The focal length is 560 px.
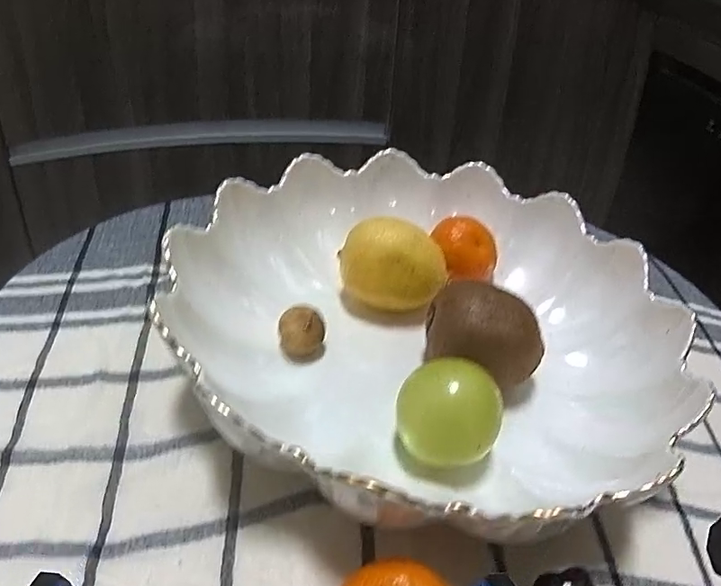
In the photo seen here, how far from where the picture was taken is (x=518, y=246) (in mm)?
379

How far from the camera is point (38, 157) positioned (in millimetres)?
754

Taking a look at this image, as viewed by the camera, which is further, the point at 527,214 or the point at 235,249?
the point at 527,214

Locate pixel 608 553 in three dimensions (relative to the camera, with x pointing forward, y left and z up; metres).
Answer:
(0.229, -0.126, -0.116)

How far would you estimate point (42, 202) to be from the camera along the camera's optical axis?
800mm

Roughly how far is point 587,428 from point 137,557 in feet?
0.768

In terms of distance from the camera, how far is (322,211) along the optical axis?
0.368 meters

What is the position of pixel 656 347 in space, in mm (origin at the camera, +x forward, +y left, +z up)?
(285, -170, -21)

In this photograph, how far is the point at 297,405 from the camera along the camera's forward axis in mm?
270

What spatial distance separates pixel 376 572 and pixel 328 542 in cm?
4.7

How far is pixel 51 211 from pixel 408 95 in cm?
59.3

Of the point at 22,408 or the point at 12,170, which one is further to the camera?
the point at 12,170

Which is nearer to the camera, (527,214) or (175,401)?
(175,401)

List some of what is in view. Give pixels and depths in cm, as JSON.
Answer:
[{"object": "kiwi", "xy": [485, 333], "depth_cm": 26.8}, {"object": "small brown fruit", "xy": [302, 333], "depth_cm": 29.2}, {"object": "white scalloped bowl", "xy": [621, 321], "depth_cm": 31.8}, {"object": "lemon", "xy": [390, 263], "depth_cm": 31.1}, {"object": "green round fruit", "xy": [448, 411], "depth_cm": 22.6}]

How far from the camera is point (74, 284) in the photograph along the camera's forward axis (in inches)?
13.86

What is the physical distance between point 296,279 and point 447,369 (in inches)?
5.43

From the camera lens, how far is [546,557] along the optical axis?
224 mm

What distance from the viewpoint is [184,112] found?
0.774 meters
